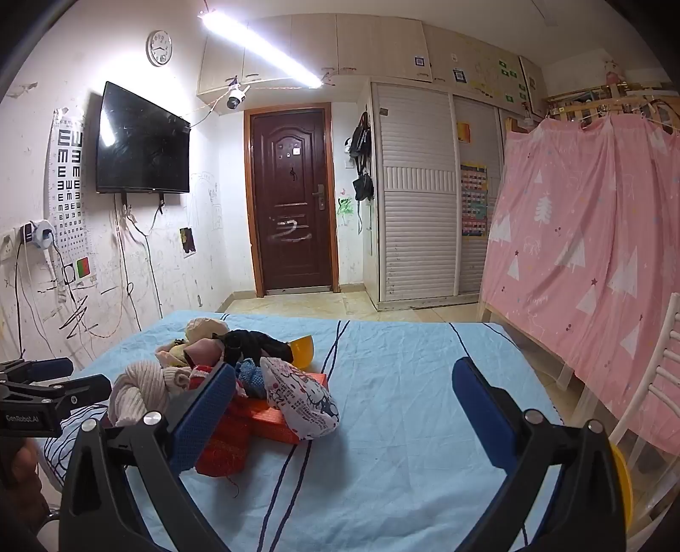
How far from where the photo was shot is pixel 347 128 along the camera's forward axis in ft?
7.451

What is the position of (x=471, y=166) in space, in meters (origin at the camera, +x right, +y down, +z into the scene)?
(1.199, -1.131, 1.995)

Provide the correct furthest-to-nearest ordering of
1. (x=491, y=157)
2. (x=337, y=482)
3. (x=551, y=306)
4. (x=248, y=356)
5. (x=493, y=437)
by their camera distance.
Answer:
(x=491, y=157) > (x=551, y=306) > (x=248, y=356) > (x=337, y=482) > (x=493, y=437)

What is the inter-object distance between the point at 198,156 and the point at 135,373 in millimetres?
2236

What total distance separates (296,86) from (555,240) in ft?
7.369

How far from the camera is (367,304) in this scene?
8.004ft

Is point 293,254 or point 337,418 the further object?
point 293,254

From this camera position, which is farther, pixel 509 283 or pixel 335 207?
pixel 335 207

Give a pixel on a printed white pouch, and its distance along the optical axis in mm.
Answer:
(302, 397), 159 mm

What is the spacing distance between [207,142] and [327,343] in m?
2.426

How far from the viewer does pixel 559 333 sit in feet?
3.236

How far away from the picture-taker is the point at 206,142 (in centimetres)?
186.2

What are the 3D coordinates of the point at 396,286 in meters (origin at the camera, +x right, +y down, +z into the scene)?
(0.474, -0.025, 2.229)

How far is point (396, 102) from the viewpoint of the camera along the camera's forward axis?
173.2 centimetres

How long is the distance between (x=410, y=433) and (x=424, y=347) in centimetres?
14.6

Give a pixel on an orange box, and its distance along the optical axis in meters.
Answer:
(272, 418), 0.173 meters

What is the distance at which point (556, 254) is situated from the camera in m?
1.053

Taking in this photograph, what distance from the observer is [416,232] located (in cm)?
209.3

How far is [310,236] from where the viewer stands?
2648 mm
